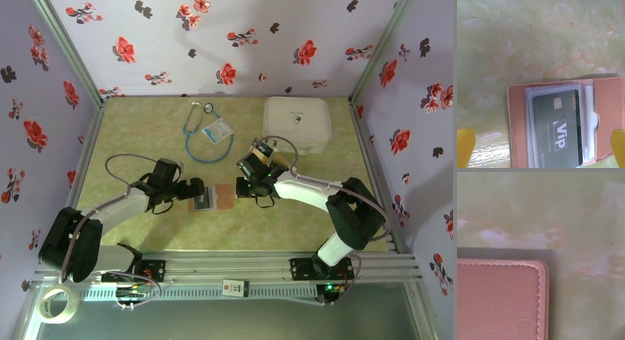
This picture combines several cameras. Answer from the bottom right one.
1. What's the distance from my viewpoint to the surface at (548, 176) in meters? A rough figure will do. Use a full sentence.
The distance between the lens and the surface at (548, 176) is 0.14 m.
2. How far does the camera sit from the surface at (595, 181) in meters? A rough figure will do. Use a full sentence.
Seen from the camera, the surface at (595, 181) lies at a depth of 0.13 m.
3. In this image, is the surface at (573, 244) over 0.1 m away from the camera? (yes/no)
yes
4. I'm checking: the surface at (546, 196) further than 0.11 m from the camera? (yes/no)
yes
